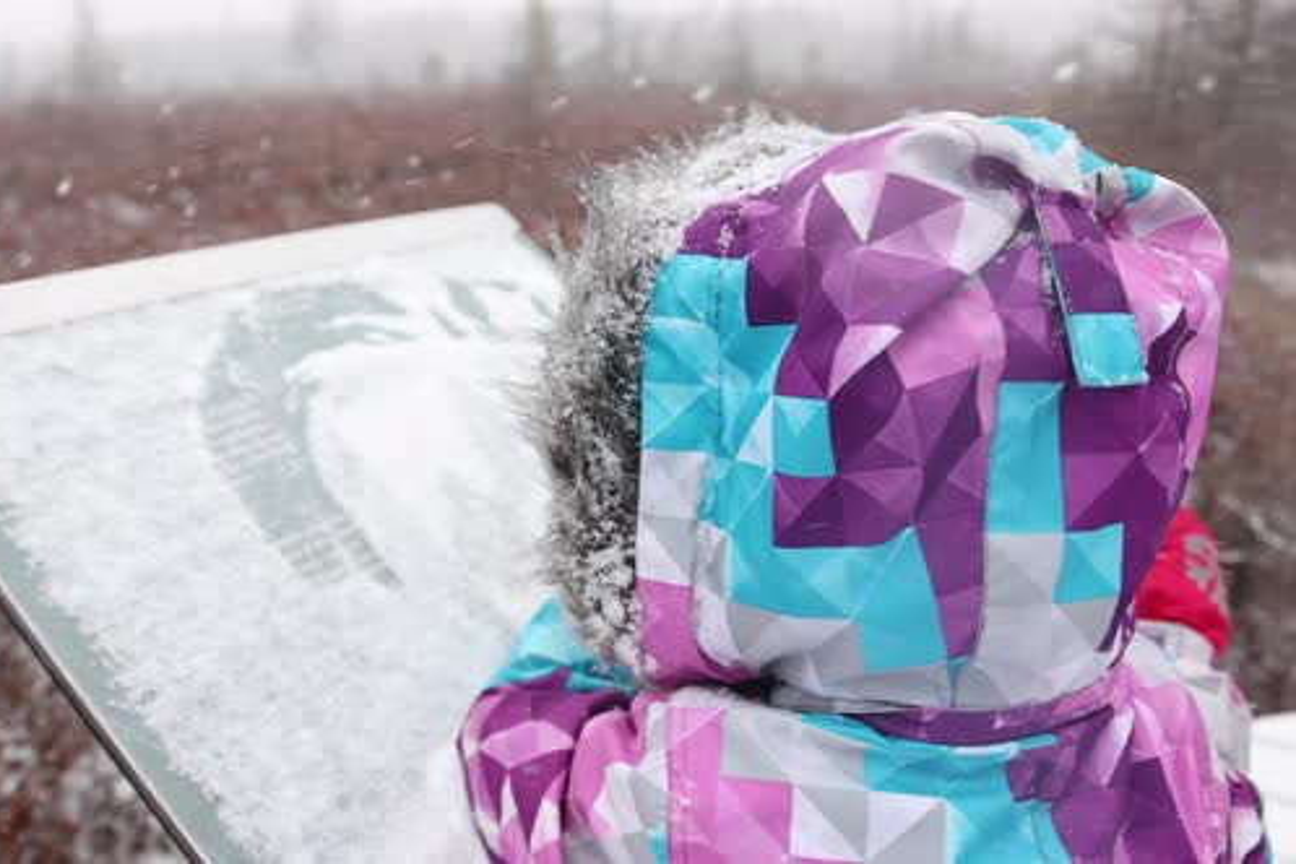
The fur-trimmed hood is approximately 0.27 m in width.
